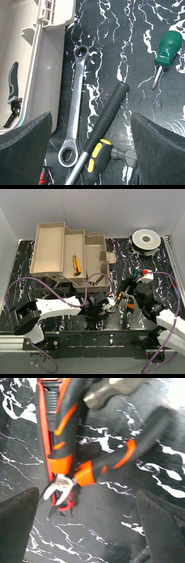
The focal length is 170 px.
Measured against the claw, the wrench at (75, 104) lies left.
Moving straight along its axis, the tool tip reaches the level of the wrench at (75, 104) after 99 mm.
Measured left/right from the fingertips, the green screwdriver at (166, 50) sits 119 mm to the right.
